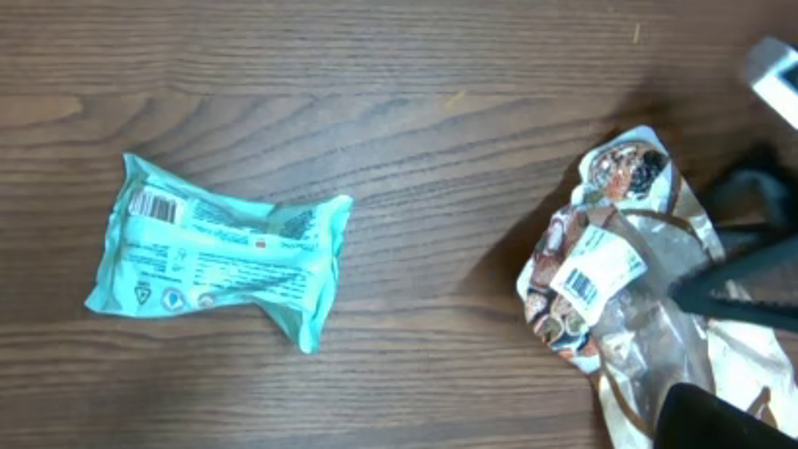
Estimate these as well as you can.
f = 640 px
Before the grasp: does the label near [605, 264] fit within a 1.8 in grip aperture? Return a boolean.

true

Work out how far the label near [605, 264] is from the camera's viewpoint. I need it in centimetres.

It's 34.9 cm away.

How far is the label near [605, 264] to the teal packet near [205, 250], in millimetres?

The distance is about 218 mm.

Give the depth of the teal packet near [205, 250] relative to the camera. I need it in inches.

I'd estimate 12.8 in.

